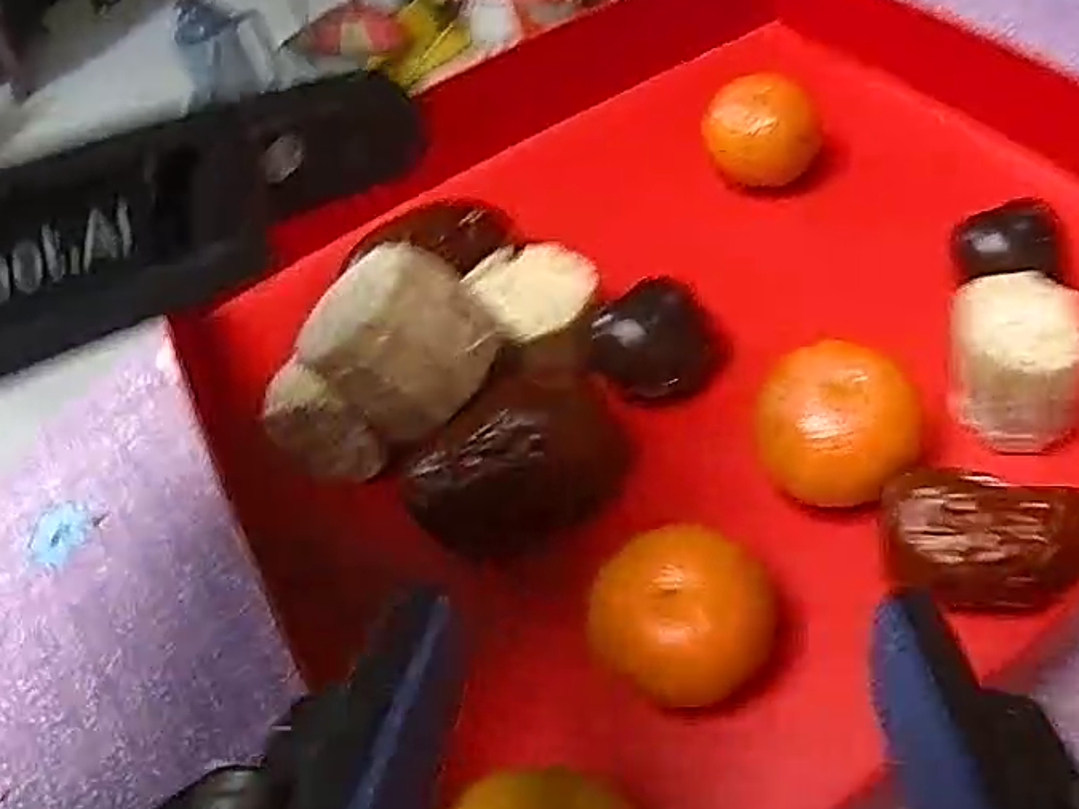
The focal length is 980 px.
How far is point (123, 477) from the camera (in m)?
0.251
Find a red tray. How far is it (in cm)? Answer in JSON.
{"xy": [581, 130], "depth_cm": 31.5}
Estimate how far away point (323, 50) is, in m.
2.190
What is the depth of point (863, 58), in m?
0.311
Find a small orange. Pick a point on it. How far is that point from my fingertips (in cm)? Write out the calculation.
Where the fingertips would meet: pixel (667, 620), depth: about 12.9 cm
Small orange: pixel (838, 411), depth: about 18.7 cm
Forward = object depth - fingertip depth = 18.7 - 12.9 = 5.8 cm
Right of the fingertips: about 3.3 cm
Down from the fingertips: about -2.5 cm
Straight-line distance = sqrt(forward^2 + right^2 + down^2) = sqrt(5.8^2 + 3.3^2 + (-2.5)^2) = 7.1 cm
